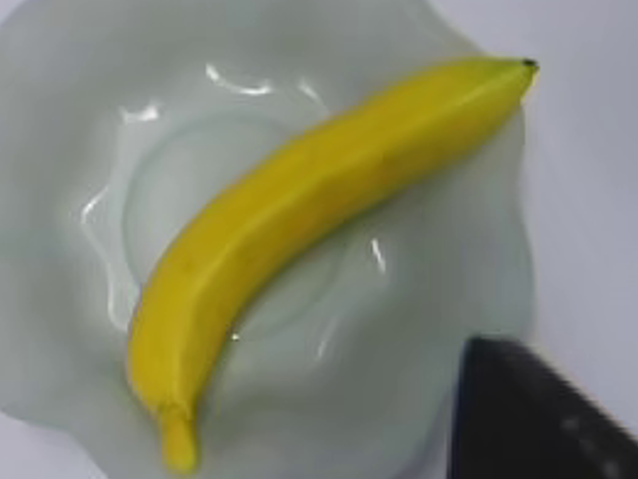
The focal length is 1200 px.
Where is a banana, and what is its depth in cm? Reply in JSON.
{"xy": [438, 114], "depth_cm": 43.3}
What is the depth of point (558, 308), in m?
0.469
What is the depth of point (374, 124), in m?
0.443
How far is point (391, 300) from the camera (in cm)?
46.4
